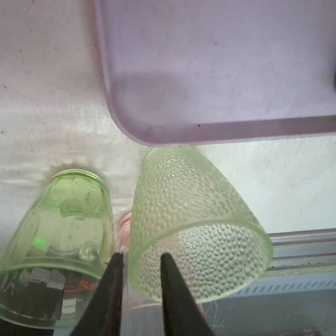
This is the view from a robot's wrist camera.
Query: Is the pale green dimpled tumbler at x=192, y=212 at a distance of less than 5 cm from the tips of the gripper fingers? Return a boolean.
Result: True
